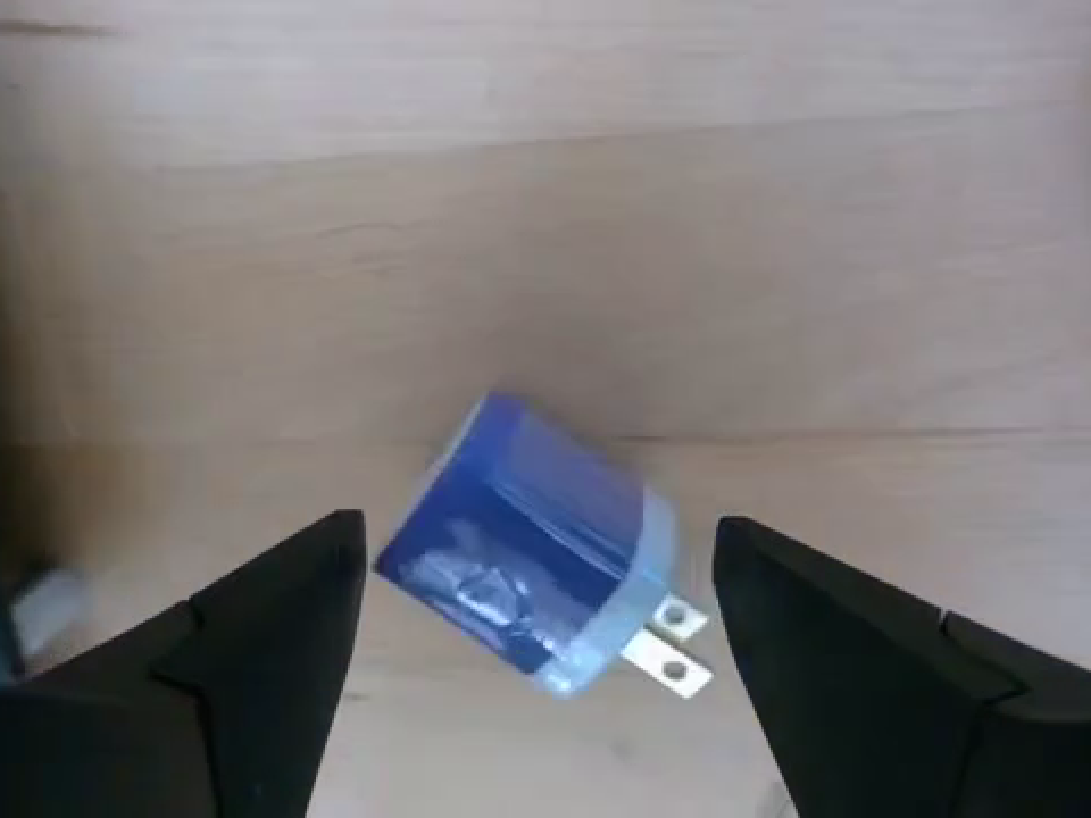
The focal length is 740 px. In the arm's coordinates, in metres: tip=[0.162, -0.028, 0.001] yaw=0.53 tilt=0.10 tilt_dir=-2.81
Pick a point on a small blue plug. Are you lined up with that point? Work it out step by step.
Small blue plug: at (523, 541)
Going straight down, the gripper lands at: (536, 544)
Offset right in the image: about -0.001 m
Offset up in the image: about 0.006 m
Image right, in the arm's axes = (cos(yaw), sin(yaw)) = (cos(0.53), sin(0.53)) = (0.863, 0.506)
Image up, in the arm's axes = (-sin(yaw), cos(yaw)) = (-0.506, 0.863)
Move = offset right * image right + offset up * image up = -0.001 * (0.863, 0.506) + 0.006 * (-0.506, 0.863) = (-0.004, 0.005) m
Goal = tip + move = (0.162, -0.028) + (-0.004, 0.005) = (0.158, -0.023) m
Length of the move = sqrt((-0.004)^2 + 0.005^2) = 0.006 m
Lined up (within 0.02 m)? 0.006 < 0.02, so yes
